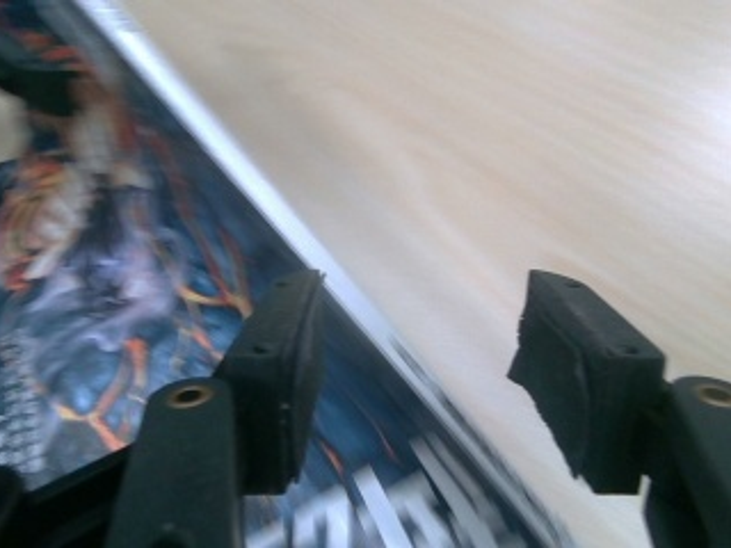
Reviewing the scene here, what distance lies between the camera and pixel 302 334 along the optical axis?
0.077 m

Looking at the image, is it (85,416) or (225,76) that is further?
(225,76)

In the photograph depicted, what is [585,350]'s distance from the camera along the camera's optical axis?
73 mm

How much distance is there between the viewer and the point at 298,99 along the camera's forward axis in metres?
0.274

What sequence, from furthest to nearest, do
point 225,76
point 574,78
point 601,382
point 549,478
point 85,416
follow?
1. point 225,76
2. point 574,78
3. point 85,416
4. point 549,478
5. point 601,382

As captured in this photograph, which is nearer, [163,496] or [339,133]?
[163,496]

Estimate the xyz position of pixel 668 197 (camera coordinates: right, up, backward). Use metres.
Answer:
(0.128, 0.032, -0.206)

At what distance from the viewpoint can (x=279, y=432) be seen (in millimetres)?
68

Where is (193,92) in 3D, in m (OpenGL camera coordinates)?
(-0.101, 0.106, -0.292)

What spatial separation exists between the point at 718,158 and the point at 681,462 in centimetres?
20.5

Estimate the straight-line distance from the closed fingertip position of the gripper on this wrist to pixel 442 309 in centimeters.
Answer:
8.7

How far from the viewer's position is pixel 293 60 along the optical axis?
0.292 meters

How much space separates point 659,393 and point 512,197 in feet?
0.525

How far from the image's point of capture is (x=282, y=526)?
6.11 inches

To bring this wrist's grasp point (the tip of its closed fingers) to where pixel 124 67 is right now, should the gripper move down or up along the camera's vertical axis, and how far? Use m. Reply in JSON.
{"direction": "up", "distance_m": 0.077}

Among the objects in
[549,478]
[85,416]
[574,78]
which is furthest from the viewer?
[574,78]

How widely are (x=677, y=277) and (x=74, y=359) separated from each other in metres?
0.239

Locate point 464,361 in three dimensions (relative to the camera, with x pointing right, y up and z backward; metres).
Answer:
(0.037, -0.033, -0.185)

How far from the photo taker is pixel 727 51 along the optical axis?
0.796 feet

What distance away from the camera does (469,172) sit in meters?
0.230

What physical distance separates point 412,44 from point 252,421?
10.48 inches

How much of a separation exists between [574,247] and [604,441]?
144 millimetres

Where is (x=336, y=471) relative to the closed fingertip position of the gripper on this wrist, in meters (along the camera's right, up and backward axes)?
(-0.021, -0.058, -0.050)

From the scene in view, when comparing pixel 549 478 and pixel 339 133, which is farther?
pixel 339 133

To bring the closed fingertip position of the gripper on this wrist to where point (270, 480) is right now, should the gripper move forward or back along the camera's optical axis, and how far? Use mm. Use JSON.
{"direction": "back", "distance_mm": 43}

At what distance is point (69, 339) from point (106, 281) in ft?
0.090

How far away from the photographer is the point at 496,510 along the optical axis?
0.149m
